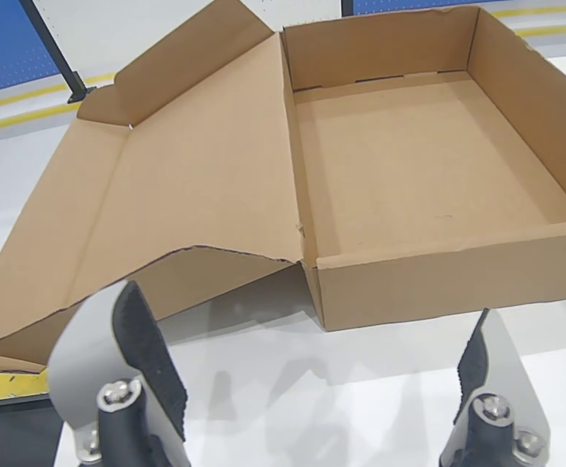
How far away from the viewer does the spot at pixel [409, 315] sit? 21.3 cm
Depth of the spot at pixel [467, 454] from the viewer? 6.6 cm
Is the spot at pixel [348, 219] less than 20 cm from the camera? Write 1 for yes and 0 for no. 0
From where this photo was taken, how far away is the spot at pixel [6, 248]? 30.5 cm
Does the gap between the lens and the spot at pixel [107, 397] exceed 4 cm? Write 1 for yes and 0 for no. 1
